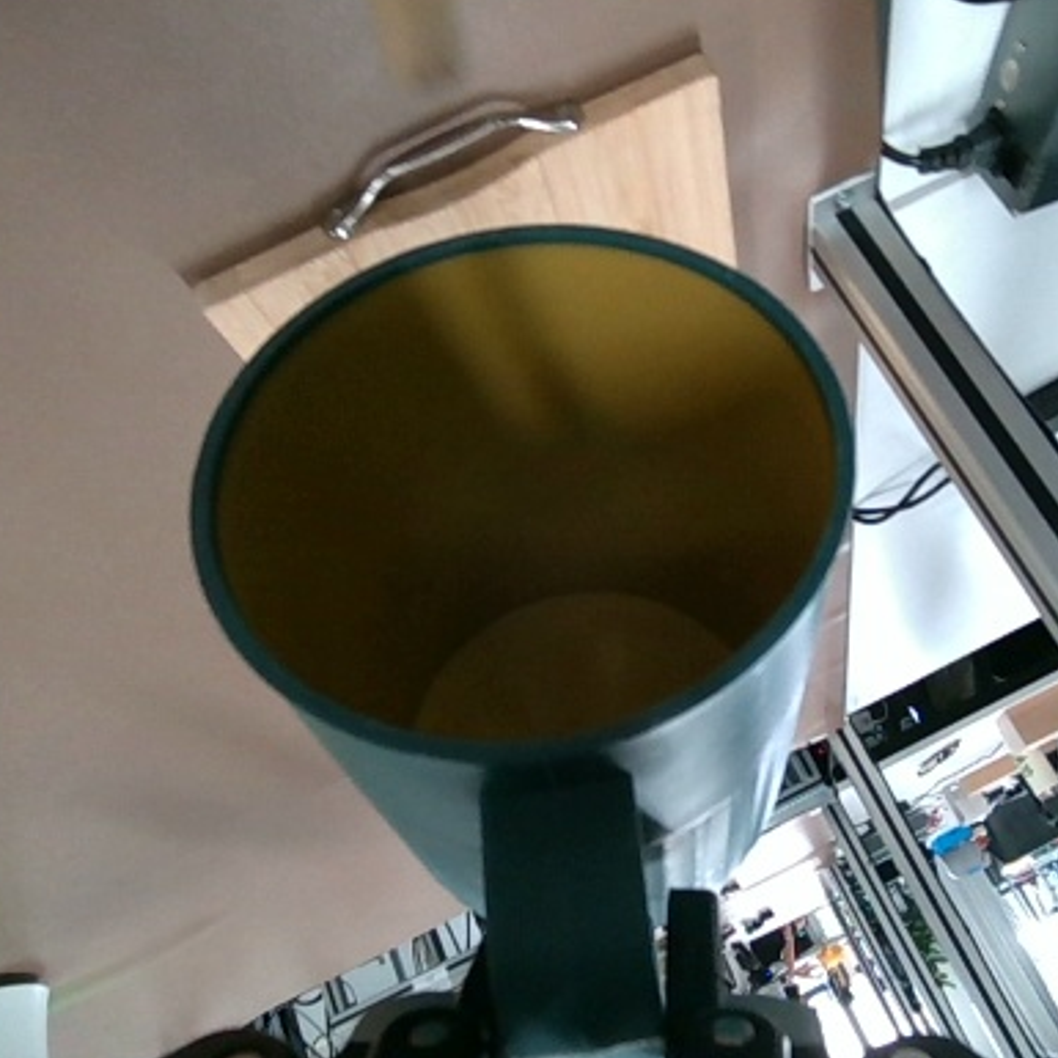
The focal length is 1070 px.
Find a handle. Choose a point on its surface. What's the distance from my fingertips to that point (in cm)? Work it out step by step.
Where the fingertips would meet: pixel (604, 989), depth ≈ 16.4 cm
Handle: pixel (567, 878), depth ≈ 11.2 cm
Forward = object depth - fingertip depth = 11.2 - 16.4 = -5.2 cm
Right of the fingertips ≈ -0.1 cm
Down from the fingertips ≈ -3.2 cm
Straight-line distance = √(forward² + right² + down²) = √((-5.2)² + (-0.1)² + (-3.2)²) = 6.1 cm
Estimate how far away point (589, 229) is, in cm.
14.2
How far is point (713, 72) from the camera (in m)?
0.456
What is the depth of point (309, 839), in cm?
108.2
